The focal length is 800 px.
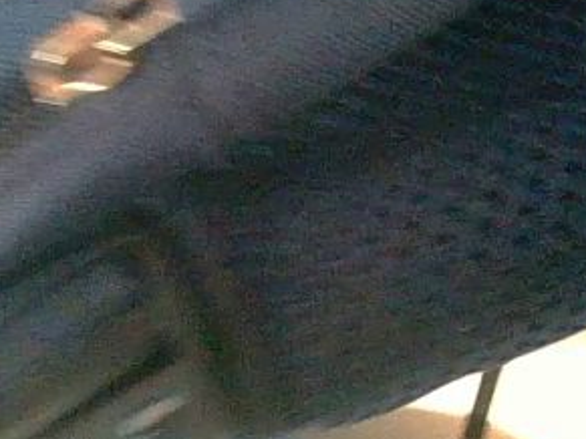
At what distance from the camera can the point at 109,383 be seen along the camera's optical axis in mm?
97

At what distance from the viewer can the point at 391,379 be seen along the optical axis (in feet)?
0.307

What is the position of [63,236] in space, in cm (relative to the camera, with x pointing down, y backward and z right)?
(0.2, -10.3, -3.0)

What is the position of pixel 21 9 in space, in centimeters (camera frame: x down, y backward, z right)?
(-2.6, -10.0, -3.4)

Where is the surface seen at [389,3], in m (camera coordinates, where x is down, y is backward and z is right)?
(-0.025, -0.095, 0.011)

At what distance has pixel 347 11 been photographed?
0.311 feet

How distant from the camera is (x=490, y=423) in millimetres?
141

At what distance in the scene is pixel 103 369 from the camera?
97 mm

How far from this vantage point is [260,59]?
96 millimetres

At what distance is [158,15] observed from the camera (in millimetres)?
95

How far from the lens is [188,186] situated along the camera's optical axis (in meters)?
0.101

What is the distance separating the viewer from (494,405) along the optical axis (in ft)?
0.463
